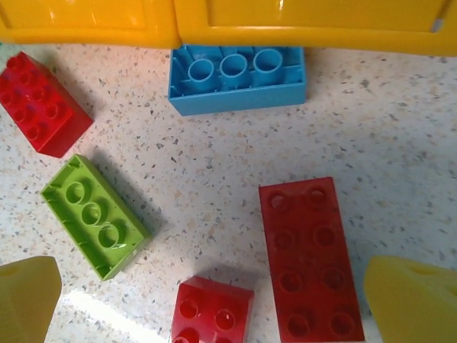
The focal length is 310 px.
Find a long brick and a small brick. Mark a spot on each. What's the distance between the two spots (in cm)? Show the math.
Long brick: pixel (311, 256), depth ≈ 12.4 cm
Small brick: pixel (211, 311), depth ≈ 12.9 cm
Difference in the image plane ≈ 4.7 cm
Depth difference = 12.9 - 12.4 = 0.5 cm
Distance = sqrt(difference in the image plane^2 + depth difference^2) = sqrt(4.7^2 + 0.5^2) = 4.7 cm
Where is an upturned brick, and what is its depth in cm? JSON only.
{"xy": [237, 75], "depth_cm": 14.2}
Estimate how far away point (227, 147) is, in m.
0.163
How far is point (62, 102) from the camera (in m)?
0.175
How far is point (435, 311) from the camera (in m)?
0.066
